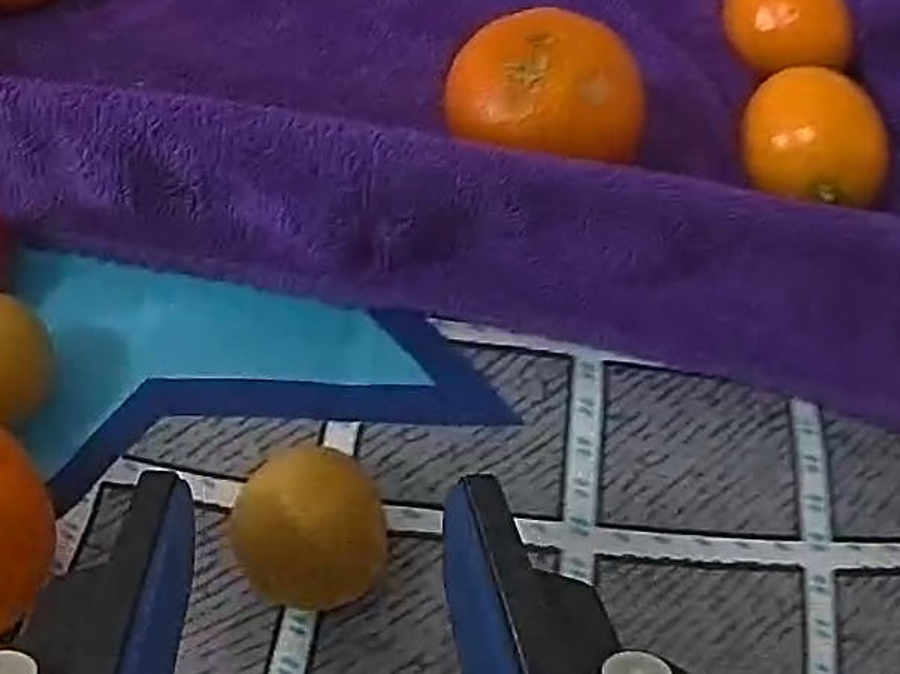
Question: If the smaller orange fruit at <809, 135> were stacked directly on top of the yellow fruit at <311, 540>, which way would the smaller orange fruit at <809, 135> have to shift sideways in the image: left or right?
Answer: left

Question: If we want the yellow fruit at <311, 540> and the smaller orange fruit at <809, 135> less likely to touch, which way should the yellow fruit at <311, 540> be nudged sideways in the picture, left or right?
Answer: left

